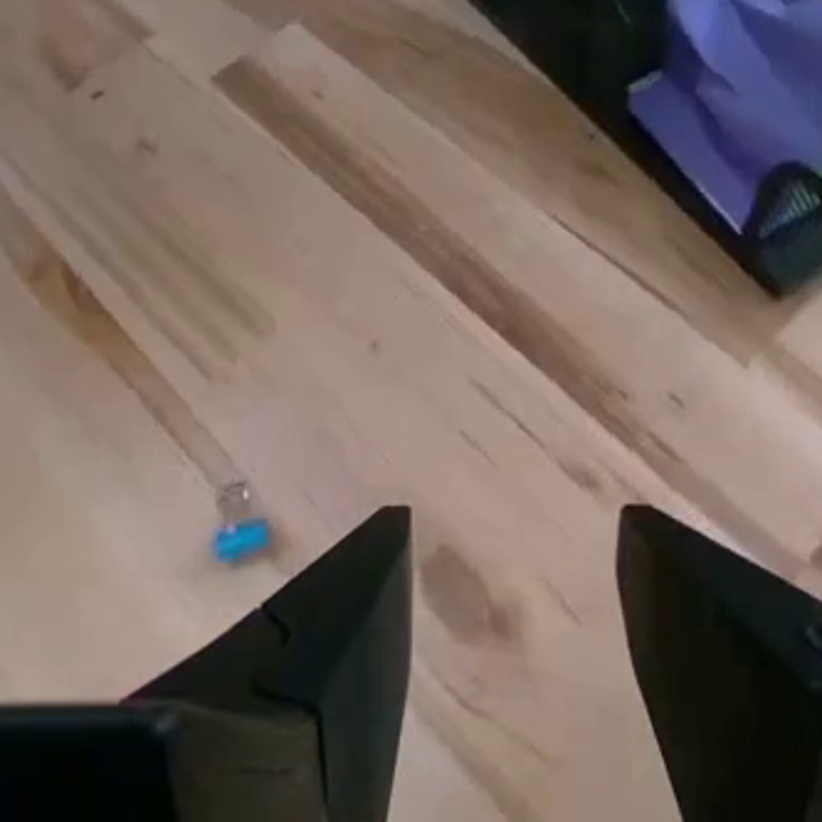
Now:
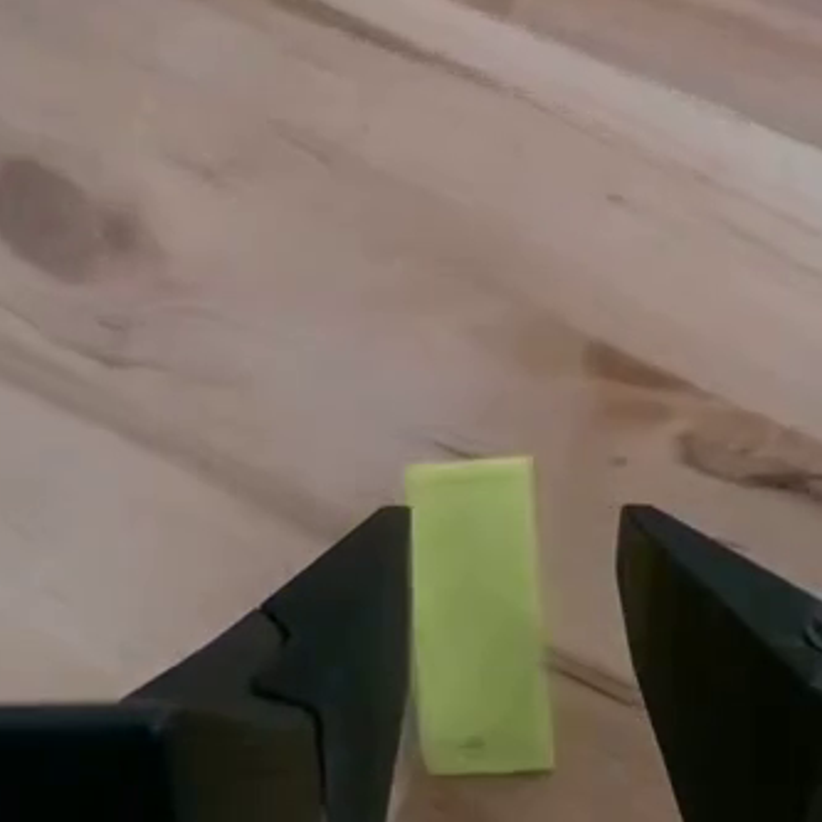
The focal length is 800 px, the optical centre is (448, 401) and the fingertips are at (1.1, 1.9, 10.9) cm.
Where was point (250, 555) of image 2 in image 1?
out of view
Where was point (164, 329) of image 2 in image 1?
[505, 698]
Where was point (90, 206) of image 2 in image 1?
[486, 598]
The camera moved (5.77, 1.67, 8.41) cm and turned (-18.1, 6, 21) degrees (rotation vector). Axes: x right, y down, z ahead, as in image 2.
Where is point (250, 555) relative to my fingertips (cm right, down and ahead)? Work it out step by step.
Same point in image 1: out of view, so can't triangulate
Estimated depth ≈ 13.5 cm
Right of the camera = (x - centre x) × depth / focal length = (250 - 448) × 13.5 / 800 = -3.3 cm
Down from the camera = (y - centre y) × depth / focal length = (555 - 401) × 13.5 / 800 = 2.6 cm
Offset = (right, down, depth) - fingertips = (-3.3, 2.6, 13.5) - (1.1, 1.9, 10.9) = (-4.4, 0.7, 2.6) cm
If I closed now, would that point be between the fingertips? no
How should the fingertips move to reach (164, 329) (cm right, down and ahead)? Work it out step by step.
Same point in image 1: (505, 698)
Lens distortion: small
With the camera's turn undone = (505, 698) rotated by (18.1, -6, -21) degrees = (473, 415)
Disparity in x = 473 - 164 = 309 px
Pixels from centre = 473 - 448 = 25 px
Depth = (focal length × move right - pixels from centre × move ahead) / disparity = (800 × 5.77 - 25 × 8.41) / 309 = (4616 - 210.25) / 309 = 4405.75 / 309 = 14.3 cm
Right of the camera = (x - centre x) × depth / focal length = (164 - 448) × 14.3 / 800 = -5.1 cm
Down from the camera = (y - centre y) × depth / focal length = (329 - 401) × 14.3 / 800 = -1.3 cm
Offset = (right, down, depth) - fingertips = (-5.1, -1.3, 14.3) - (1.1, 1.9, 10.9) = (-6.2, -3.2, 3.4) cm
If I closed now, would that point be between the fingertips? no
